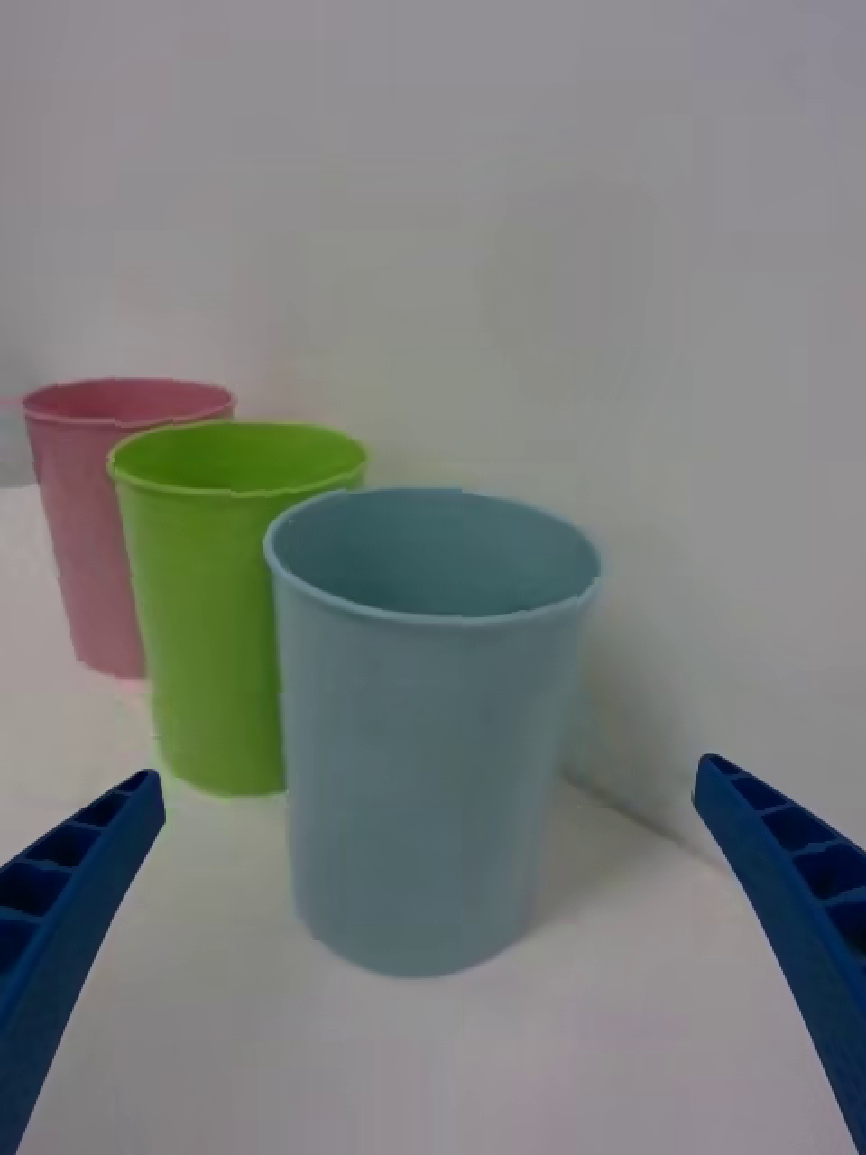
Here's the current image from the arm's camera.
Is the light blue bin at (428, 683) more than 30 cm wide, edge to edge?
no
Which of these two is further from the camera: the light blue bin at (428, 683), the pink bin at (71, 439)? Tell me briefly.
The pink bin.
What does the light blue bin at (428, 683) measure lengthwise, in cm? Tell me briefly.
It's 26.6 cm long.
